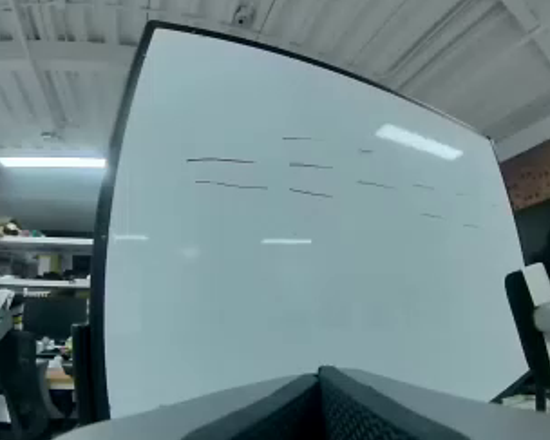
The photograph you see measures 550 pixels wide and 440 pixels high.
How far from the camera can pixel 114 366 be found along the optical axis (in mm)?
287

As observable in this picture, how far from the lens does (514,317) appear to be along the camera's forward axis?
17.8cm

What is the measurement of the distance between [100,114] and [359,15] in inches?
81.09

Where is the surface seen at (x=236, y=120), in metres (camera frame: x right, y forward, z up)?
(-0.069, 0.467, 0.173)

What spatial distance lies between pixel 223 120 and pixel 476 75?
92.14 inches

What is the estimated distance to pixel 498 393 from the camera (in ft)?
1.57

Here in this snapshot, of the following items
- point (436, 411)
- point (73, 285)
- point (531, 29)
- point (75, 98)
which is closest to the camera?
point (436, 411)

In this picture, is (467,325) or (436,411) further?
(467,325)

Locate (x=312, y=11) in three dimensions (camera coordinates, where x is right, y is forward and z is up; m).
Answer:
(0.188, 1.445, 1.265)

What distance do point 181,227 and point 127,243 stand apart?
0.247ft

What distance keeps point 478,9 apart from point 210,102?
1.97 metres

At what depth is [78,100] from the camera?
1.88 metres

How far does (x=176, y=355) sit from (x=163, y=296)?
78mm

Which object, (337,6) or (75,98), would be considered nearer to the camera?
(337,6)

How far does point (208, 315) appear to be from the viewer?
1.142 ft

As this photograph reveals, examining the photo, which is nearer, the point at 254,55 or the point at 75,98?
the point at 254,55

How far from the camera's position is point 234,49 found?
52.4 cm

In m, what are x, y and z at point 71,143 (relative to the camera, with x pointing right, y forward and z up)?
(-1.929, 2.310, 0.737)

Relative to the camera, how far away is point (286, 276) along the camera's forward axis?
404 millimetres

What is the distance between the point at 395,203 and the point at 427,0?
164.7 cm

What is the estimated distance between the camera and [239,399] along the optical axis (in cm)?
8.0

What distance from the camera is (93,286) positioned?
1.014ft

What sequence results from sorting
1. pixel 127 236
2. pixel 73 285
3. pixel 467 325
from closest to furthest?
pixel 127 236
pixel 467 325
pixel 73 285
